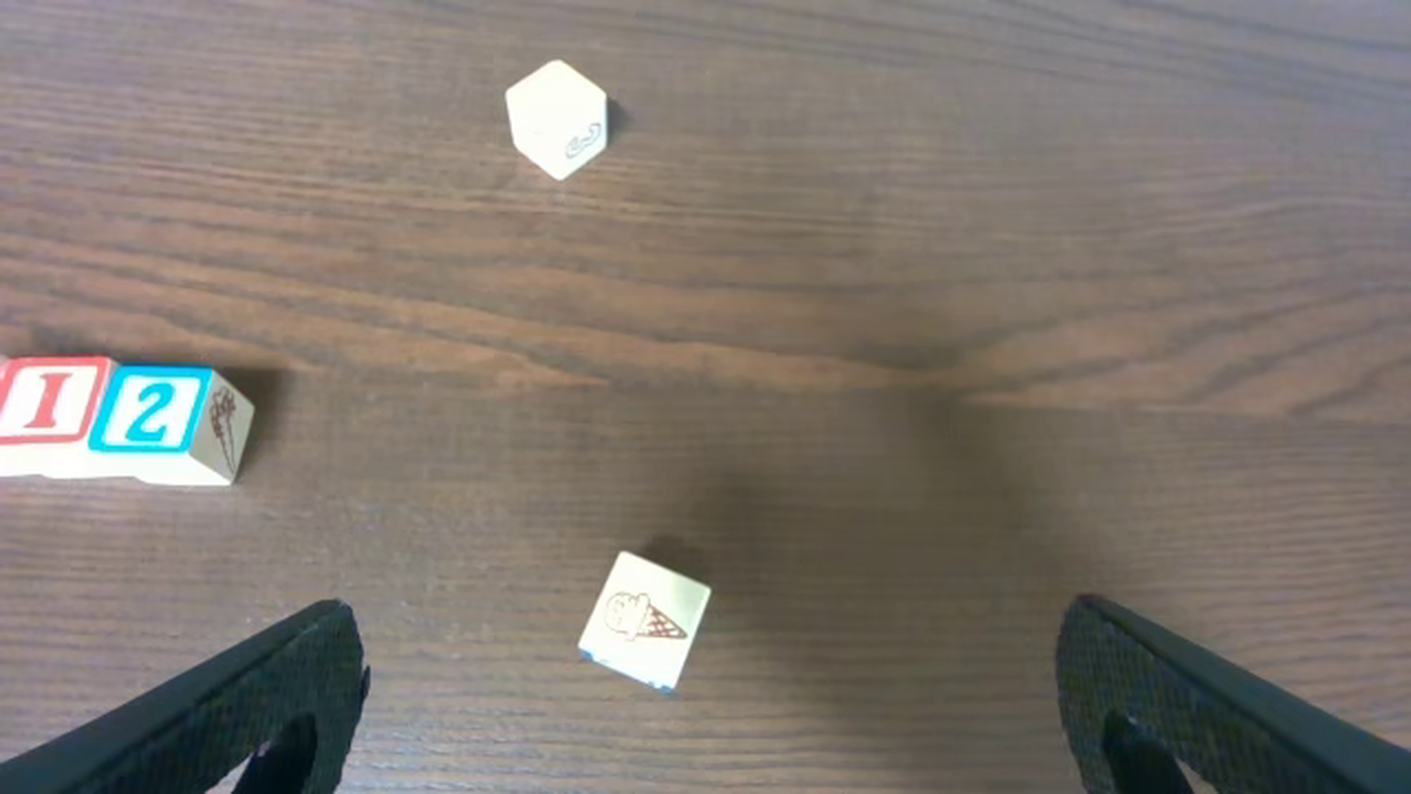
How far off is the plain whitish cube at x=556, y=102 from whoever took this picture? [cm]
28.9 centimeters

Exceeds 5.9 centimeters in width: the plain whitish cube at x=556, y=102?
No

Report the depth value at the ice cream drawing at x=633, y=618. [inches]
8.2 inches

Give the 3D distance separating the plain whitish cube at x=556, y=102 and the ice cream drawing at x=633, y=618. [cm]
20.4 centimeters

